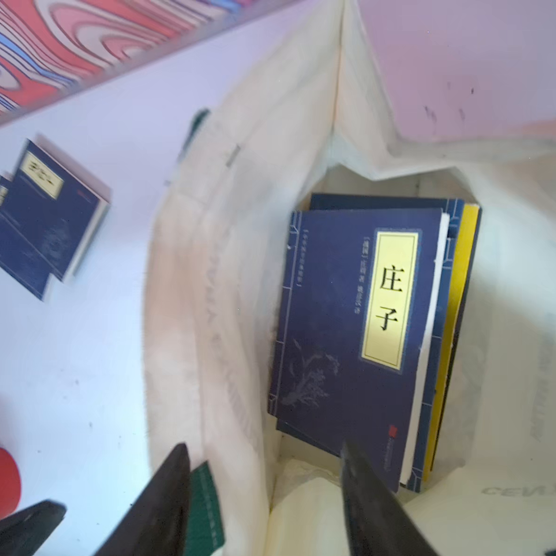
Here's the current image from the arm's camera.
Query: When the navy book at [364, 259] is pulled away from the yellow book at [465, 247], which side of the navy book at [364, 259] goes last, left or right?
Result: Right.
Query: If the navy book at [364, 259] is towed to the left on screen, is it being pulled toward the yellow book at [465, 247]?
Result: No.
